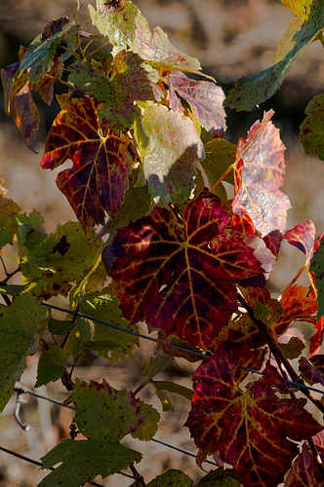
Question: What is the distance between the camera and the spot at pixel [92, 192]?
[1] 23 inches
[2] 14 inches
[3] 8 inches
Answer: [1] 23 inches

Question: What is the distance between the camera and the green leaf at [170, 154]?
[1] 13 inches
[2] 9 inches
[3] 31 inches
[4] 21 inches
Answer: [4] 21 inches

Question: What is the distance between the camera and the leaf stem at [222, 177]?
[1] 22 inches
[2] 13 inches
Answer: [1] 22 inches

